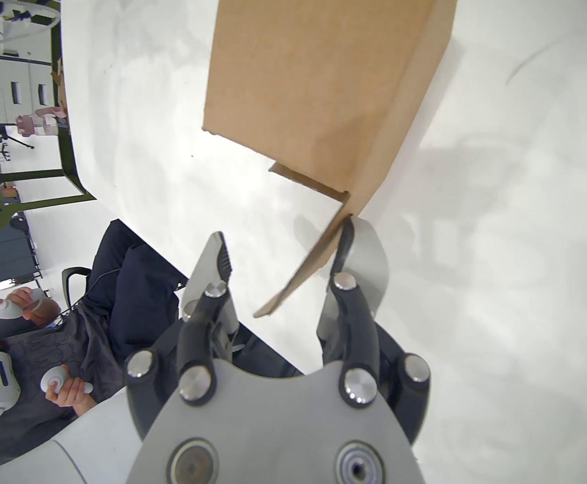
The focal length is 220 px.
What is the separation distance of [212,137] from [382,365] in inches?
8.96

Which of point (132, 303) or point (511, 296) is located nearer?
point (511, 296)

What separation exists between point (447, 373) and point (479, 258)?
9.8cm

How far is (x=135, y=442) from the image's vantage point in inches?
9.17

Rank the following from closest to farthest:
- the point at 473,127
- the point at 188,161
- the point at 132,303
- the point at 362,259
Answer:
1. the point at 362,259
2. the point at 473,127
3. the point at 188,161
4. the point at 132,303

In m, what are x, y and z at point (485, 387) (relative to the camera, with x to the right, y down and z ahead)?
(0.147, 0.116, 0.141)

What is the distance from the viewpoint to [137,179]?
319mm

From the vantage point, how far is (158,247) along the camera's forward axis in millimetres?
341

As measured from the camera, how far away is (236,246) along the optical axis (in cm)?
24.5

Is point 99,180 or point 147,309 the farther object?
point 147,309

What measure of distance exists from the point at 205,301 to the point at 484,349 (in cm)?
18.5

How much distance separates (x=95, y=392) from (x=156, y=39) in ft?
3.057

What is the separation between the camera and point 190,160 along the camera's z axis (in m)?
0.244

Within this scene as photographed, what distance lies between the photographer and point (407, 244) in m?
0.146

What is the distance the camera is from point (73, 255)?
8.615ft

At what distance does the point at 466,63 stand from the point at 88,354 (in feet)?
3.117

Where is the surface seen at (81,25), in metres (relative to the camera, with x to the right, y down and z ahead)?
(-0.317, -0.318, 0.296)

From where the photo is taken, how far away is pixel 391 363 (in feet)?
0.211

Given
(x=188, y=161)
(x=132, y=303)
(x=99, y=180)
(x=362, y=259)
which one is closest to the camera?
(x=362, y=259)

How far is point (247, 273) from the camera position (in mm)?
248

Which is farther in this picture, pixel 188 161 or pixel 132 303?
pixel 132 303

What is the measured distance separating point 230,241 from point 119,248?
2.058 ft

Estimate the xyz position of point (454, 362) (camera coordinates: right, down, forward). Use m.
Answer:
(0.126, 0.099, 0.149)
